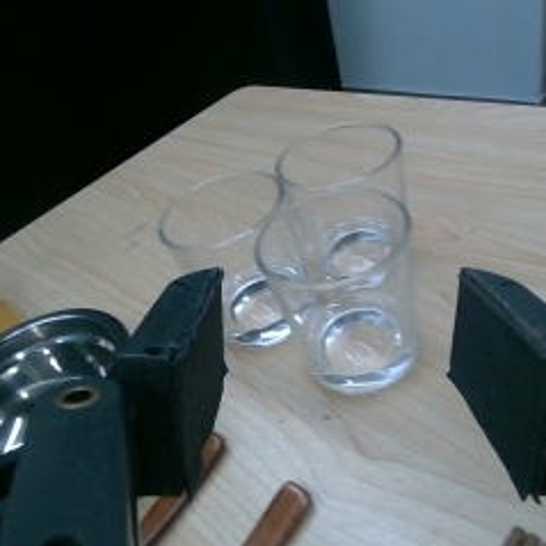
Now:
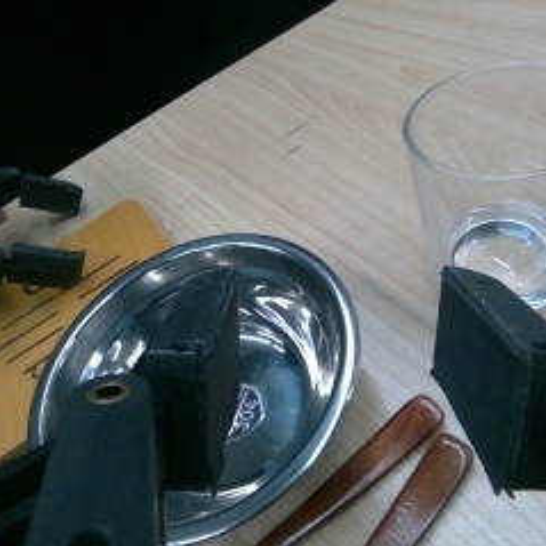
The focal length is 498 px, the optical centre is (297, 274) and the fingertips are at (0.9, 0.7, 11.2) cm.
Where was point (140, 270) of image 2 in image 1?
out of view
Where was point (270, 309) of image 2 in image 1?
[95, 363]
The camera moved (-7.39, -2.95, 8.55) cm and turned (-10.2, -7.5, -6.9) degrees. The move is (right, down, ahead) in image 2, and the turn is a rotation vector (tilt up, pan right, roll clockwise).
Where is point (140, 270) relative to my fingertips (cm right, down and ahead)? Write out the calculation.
Same point in image 1: out of view, so can't triangulate
Depth by eye ≈ 23.5 cm
Right of the camera = (x − centre x) × depth ÷ focal length = (140 − 297) × 23.5 ÷ 498 = -7.4 cm
Down from the camera = (y − centre y) × depth ÷ focal length = (270 − 274) × 23.5 ÷ 498 = -0.2 cm
Offset = (right, down, depth) − fingertips = (-7.4, -0.2, 23.5) − (0.9, 0.7, 11.2) = (-8.3, -0.9, 12.3) cm
Between the fingers? no
